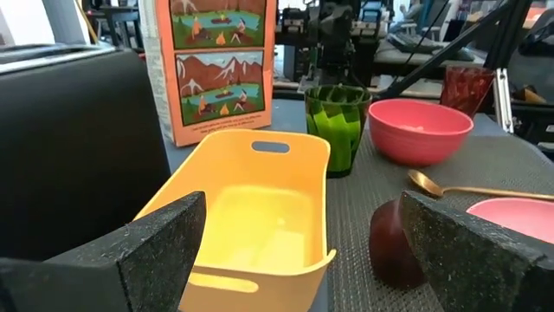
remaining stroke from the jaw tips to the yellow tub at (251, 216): 19 cm
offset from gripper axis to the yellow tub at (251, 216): Left: 4 cm and down: 12 cm
